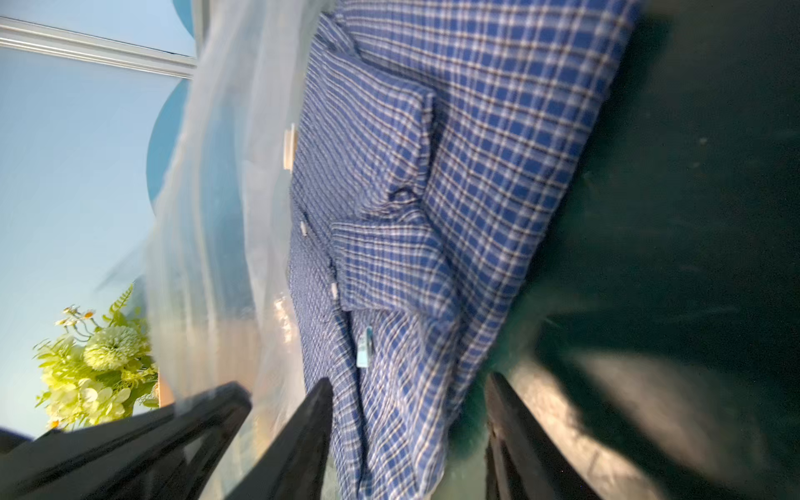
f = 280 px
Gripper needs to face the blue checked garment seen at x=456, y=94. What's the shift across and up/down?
0.8 inches to the right, then 3.4 inches up.
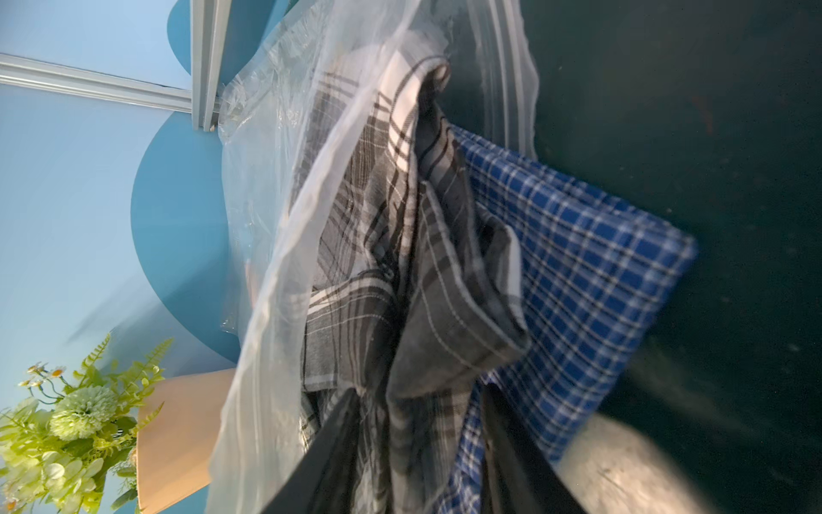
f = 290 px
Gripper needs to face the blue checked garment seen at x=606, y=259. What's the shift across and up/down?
1.8 inches to the right, then 2.2 inches up.
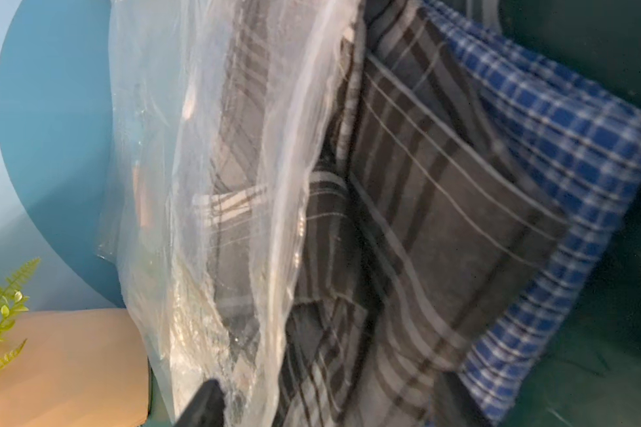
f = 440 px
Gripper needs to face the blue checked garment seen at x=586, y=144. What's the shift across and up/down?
2.2 inches to the right, then 2.0 inches up.
